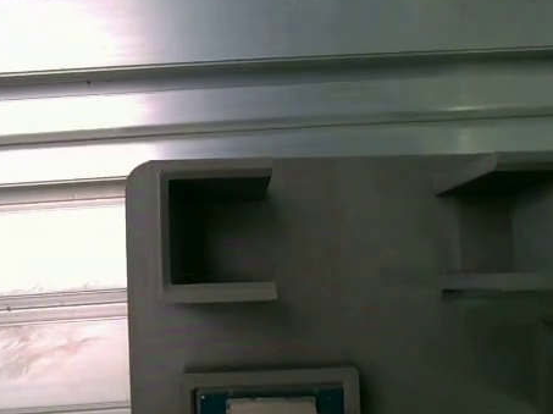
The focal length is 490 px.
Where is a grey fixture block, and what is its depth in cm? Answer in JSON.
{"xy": [531, 221], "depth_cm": 15.7}
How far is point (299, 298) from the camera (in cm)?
16.8
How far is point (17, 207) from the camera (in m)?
0.174
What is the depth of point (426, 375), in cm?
16.7
